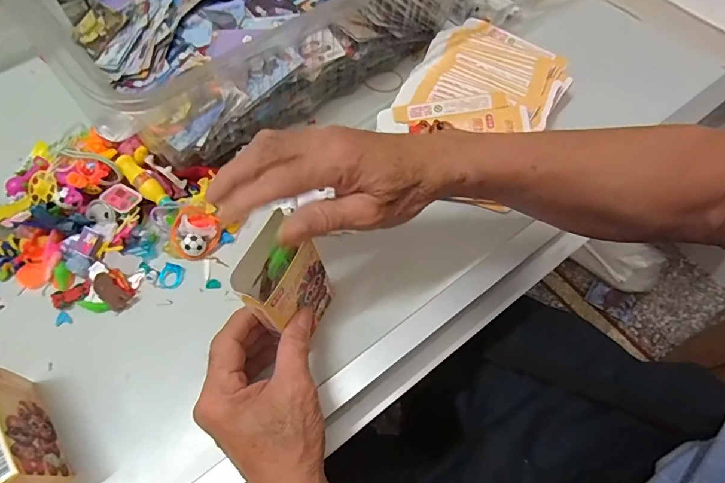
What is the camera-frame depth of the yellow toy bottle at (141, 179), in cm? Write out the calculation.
Opposite edges: (120, 155), (161, 201)
True size across the line of sight: about 5.9 cm
Size in the image = sqrt((161 - 120)^2 + (201 - 155)^2) = 62 px
Focal length: about 430 px
Depth = focal length * true size / size in the image = 430 * 5.9 / 62 = 40.9 cm
